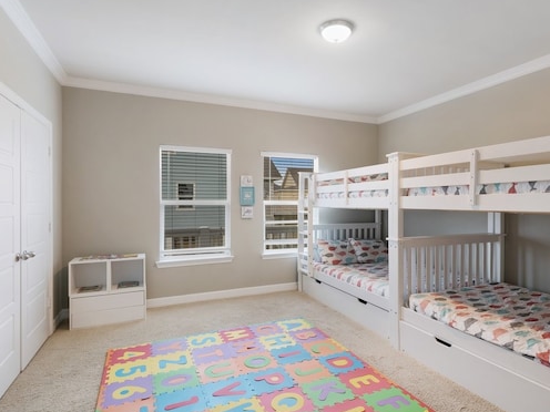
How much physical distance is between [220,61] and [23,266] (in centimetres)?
238

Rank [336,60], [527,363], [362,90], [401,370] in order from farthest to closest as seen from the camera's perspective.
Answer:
[362,90] > [336,60] > [401,370] > [527,363]

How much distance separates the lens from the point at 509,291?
9.56 ft

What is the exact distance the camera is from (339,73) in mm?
3456

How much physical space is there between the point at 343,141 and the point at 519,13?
2899mm

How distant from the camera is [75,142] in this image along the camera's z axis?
3.82 m

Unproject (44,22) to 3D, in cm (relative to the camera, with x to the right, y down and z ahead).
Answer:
(-173, -139, 262)

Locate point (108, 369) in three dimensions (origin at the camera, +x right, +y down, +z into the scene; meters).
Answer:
(-1.26, 1.24, 2.64)

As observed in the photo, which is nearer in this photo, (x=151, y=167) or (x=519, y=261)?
(x=519, y=261)

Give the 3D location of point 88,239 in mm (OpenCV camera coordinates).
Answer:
(-2077, 376, 3882)

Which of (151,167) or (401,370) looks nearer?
(401,370)

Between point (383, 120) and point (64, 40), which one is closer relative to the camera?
point (64, 40)

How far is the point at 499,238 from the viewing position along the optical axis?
3259mm

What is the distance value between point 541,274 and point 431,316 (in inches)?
55.6

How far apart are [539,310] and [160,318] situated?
3.52m

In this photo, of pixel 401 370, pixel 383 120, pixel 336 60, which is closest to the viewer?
pixel 401 370

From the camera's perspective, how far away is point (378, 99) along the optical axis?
168 inches

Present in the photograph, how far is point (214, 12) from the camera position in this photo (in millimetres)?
2396

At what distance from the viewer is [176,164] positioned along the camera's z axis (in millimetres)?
4291

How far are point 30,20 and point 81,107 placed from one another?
1.31 meters

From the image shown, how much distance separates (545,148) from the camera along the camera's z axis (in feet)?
6.08

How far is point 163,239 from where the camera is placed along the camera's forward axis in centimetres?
424

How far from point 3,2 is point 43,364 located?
2.62 meters
